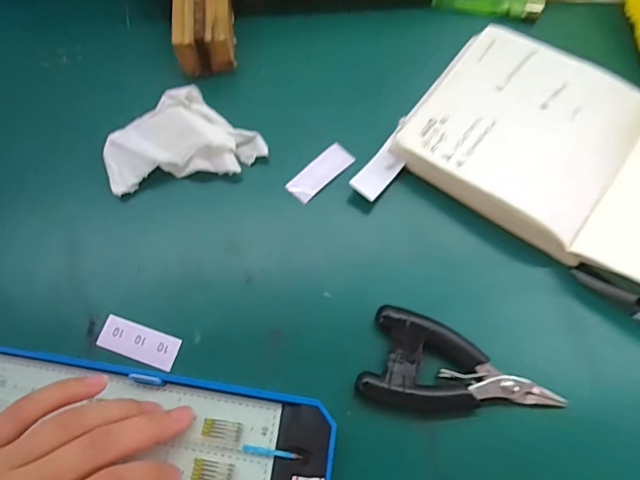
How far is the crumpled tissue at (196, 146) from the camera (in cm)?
30.8
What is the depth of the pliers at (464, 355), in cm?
24.2
